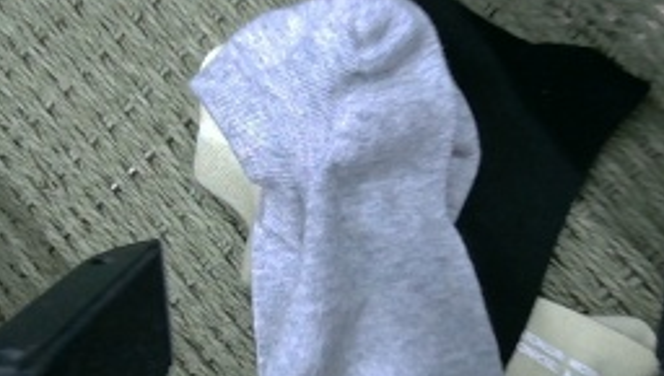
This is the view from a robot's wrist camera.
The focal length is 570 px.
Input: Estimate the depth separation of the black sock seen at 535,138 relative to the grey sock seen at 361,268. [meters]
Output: 0.026 meters
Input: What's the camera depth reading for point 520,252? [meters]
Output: 0.182 meters
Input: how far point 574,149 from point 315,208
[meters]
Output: 0.096 meters
